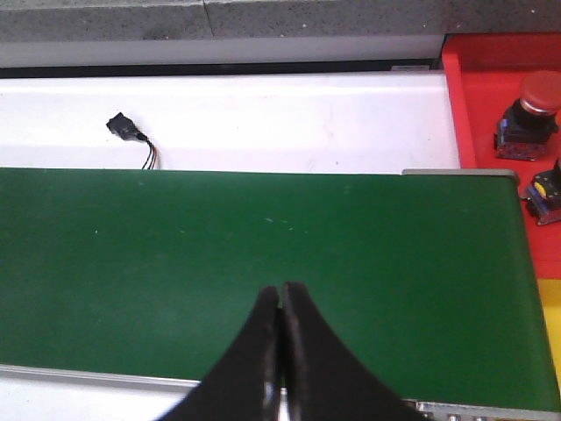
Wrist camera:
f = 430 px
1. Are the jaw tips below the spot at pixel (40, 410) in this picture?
No
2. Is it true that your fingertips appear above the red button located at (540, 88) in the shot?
No
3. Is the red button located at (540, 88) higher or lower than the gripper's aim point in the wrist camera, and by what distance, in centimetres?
Up by 3.7 cm
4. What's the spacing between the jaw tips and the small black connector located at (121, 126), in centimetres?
36.5 cm
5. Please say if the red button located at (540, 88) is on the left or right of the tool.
Right
